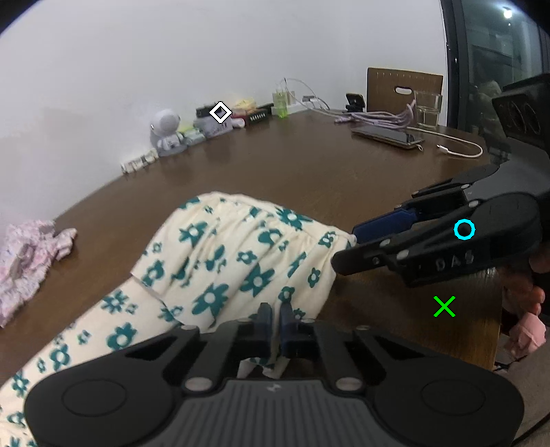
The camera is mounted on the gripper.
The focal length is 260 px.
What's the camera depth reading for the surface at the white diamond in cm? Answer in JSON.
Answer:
{"value_cm": 70.6}
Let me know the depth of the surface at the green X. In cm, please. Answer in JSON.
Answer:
{"value_cm": 16.8}
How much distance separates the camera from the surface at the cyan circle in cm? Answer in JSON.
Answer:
{"value_cm": 10.7}
